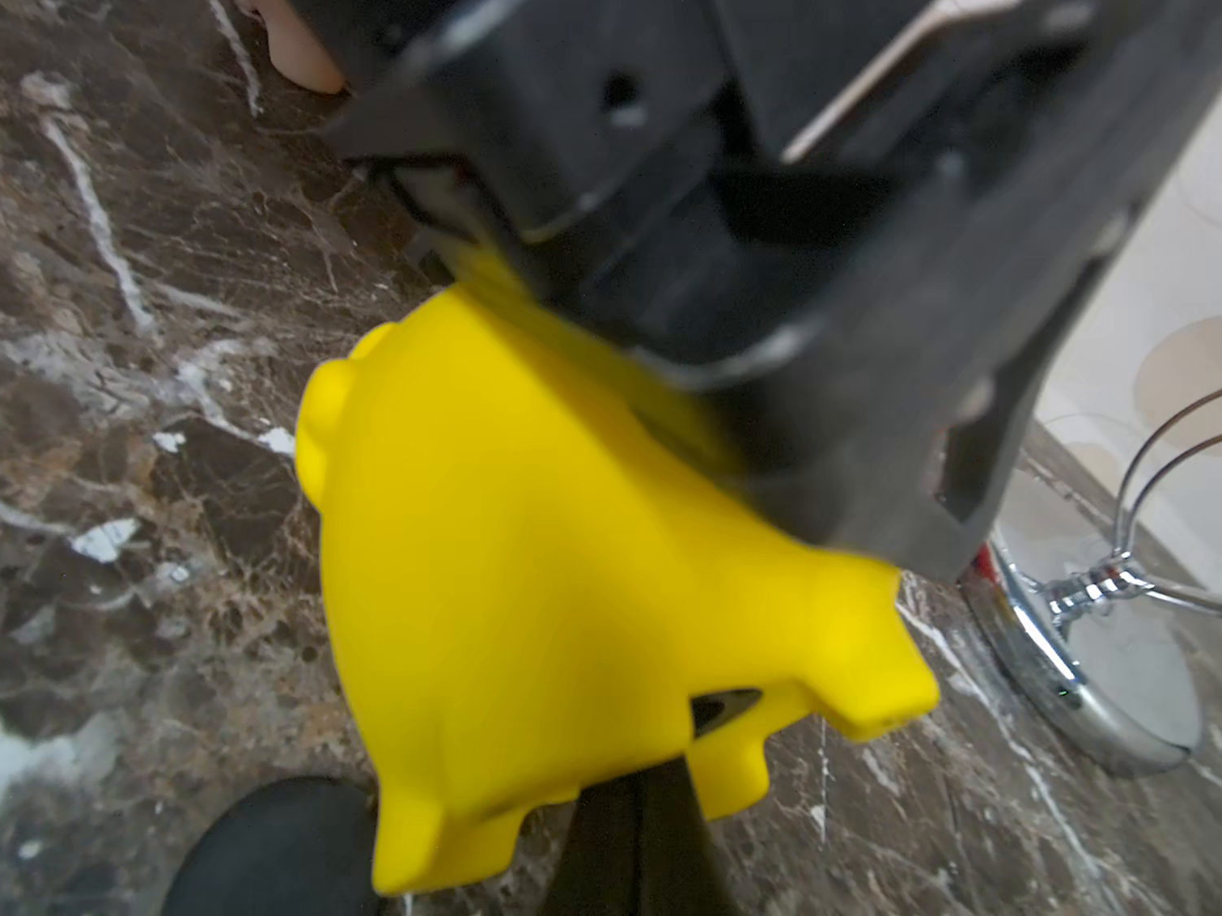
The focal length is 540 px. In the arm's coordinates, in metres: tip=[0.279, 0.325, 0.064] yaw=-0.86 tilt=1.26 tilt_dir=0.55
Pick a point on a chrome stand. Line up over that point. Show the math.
Chrome stand: at (1081, 634)
Where the gripper would land: (537, 800)
Gap right in the image ≈ 0.246 m
Gap up in the image ≈ 0.081 m
Image right, in the arm's axes = (cos(yaw), sin(yaw)) = (cos(-0.86), sin(-0.86)) = (0.652, -0.758)
Image up, in the arm's axes = (-sin(yaw), cos(yaw)) = (0.758, 0.652)
Move = gap right × image right + gap up × image up = 0.246 × (0.652, -0.758) + 0.081 × (0.758, 0.652) = (0.222, -0.134) m
Goal = tip + move = (0.279, 0.325) + (0.222, -0.134) = (0.501, 0.191) m
Distance to move = √(0.222² + (-0.134)²) = 0.259 m
Lined up to begin with (within 0.02 m)? 0.259 ≥ 0.02, so no
